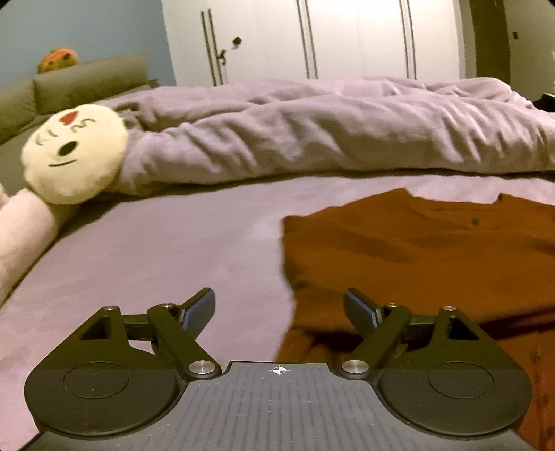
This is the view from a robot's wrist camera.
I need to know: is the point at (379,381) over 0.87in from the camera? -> yes
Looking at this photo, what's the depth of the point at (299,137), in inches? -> 16.4in
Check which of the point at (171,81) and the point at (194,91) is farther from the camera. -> the point at (171,81)
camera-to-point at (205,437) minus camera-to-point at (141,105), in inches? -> -20.3in
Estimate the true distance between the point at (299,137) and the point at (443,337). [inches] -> 15.7in
